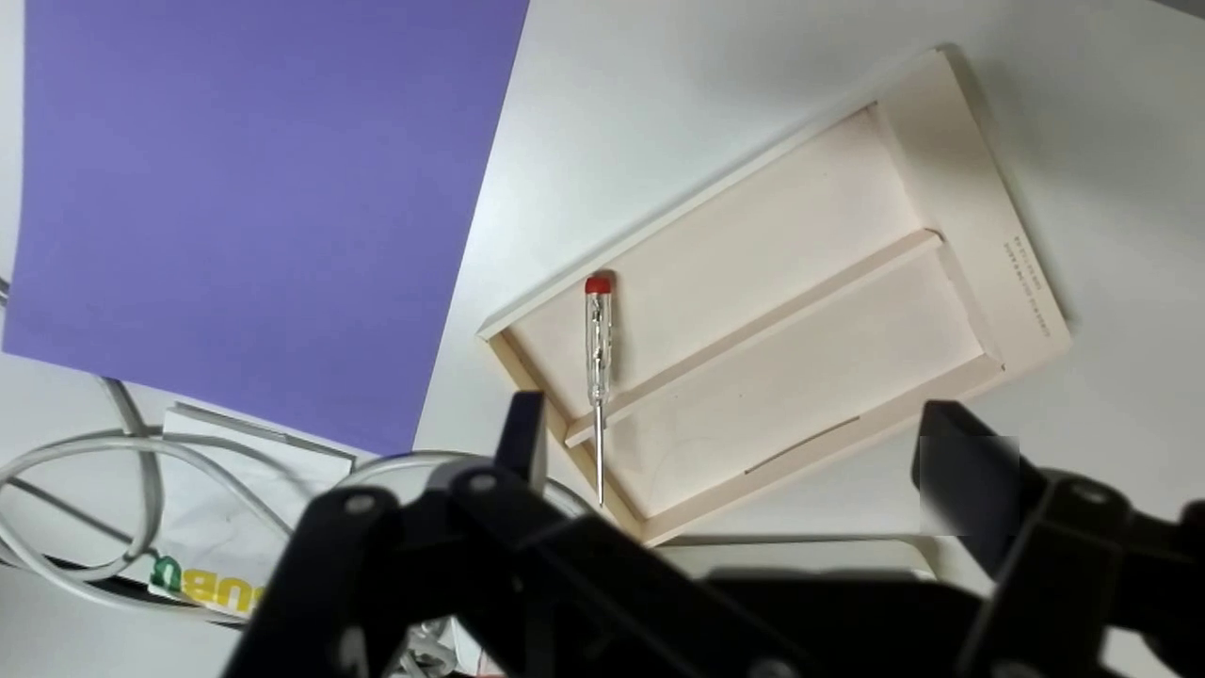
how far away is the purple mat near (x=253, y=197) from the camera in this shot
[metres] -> 0.406 metres
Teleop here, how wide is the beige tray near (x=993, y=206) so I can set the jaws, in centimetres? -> 18.7 centimetres
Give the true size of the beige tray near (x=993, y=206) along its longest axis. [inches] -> 11.3 inches
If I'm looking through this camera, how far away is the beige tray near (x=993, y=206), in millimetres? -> 360 millimetres
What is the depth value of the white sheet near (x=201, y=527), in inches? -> 19.3 inches
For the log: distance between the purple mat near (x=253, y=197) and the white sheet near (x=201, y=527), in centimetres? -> 24.6 centimetres
